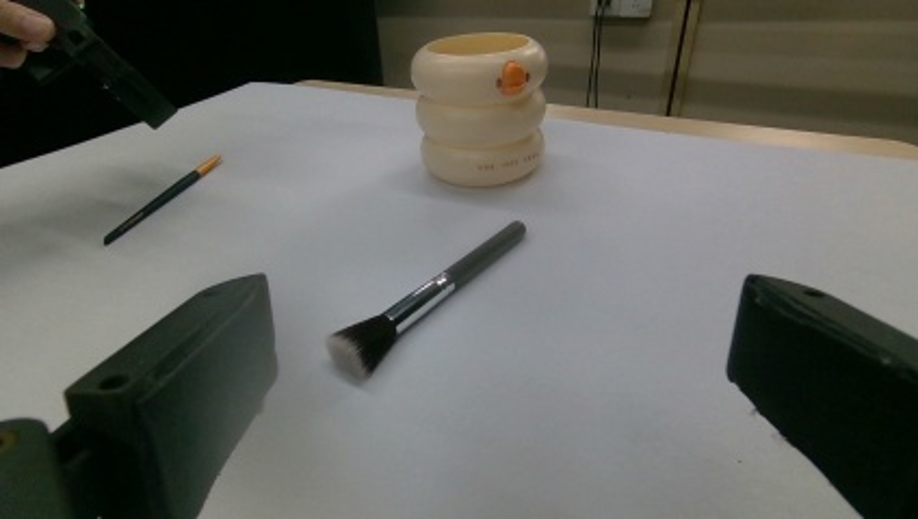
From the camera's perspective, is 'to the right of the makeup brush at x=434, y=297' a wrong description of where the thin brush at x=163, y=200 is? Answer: yes
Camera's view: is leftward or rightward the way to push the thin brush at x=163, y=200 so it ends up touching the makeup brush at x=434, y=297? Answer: rightward
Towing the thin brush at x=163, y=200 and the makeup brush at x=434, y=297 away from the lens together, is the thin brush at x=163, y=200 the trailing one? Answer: no
